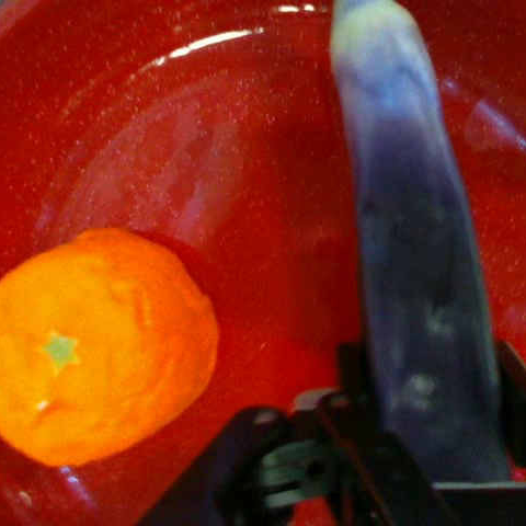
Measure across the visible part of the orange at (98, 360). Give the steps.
Real size ≈ 5.5 cm
Endpoints: (44, 252), (138, 441)
Size in the image = sqrt((138 - 44)^2 + (441 - 252)^2) = 211 px
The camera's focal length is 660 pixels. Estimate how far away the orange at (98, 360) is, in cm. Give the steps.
Depth = focal length * real size / size in the image = 660 * 5.5 / 211 = 17.2 cm
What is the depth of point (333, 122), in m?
0.211
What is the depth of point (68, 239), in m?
0.214
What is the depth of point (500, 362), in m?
0.159
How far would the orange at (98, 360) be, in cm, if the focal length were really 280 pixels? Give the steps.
Depth = focal length * real size / size in the image = 280 * 5.5 / 211 = 7.3 cm
